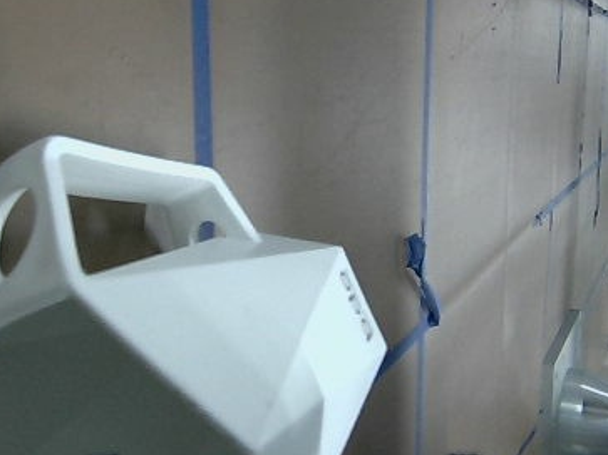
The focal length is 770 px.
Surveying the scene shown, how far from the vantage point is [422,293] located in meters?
0.481

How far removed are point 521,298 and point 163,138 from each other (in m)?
0.637

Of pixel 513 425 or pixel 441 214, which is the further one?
pixel 513 425

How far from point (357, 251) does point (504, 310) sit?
383 millimetres

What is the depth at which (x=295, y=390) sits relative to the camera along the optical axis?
15.6cm

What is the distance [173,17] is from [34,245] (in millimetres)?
102

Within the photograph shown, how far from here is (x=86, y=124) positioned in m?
0.196

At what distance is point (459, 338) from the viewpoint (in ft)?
1.903

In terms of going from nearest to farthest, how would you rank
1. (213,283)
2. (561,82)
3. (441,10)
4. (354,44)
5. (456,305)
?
(213,283) < (354,44) < (441,10) < (456,305) < (561,82)

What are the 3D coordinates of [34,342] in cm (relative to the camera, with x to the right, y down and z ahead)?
(-5.1, 2.2, 14.4)

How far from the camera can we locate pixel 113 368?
0.138 meters

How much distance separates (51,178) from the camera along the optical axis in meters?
0.158

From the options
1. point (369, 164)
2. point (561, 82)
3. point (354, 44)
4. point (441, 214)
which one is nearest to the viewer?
point (354, 44)

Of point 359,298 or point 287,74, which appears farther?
point 287,74

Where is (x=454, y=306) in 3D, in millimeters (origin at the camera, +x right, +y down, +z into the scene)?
(105, 56, 557)

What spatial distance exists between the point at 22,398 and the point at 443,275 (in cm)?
40.0

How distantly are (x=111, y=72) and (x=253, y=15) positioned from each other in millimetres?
81

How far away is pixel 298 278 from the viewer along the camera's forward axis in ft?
0.630

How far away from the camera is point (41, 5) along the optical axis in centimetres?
17.8

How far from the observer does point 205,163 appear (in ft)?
0.820

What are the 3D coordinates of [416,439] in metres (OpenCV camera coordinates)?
(0.069, 0.132, 0.497)

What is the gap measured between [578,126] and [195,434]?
1045 millimetres
